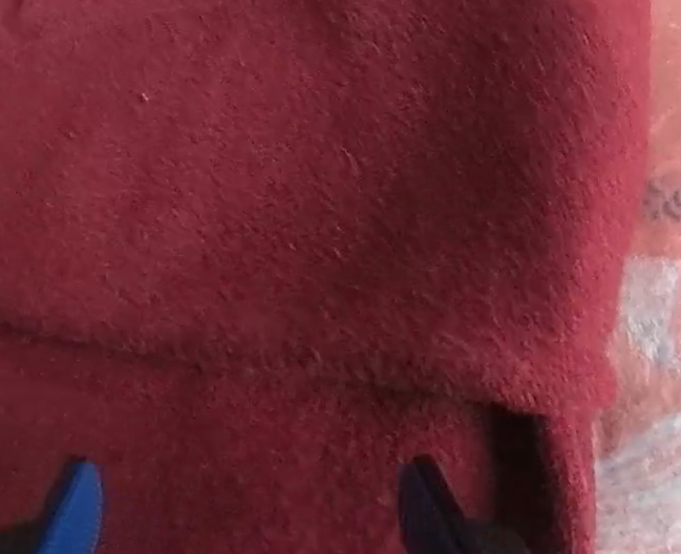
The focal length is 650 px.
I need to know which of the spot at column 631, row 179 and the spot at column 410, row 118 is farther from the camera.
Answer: spot at column 410, row 118
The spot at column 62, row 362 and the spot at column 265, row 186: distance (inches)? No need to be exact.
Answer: 3
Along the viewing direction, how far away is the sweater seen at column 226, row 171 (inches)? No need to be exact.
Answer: 8
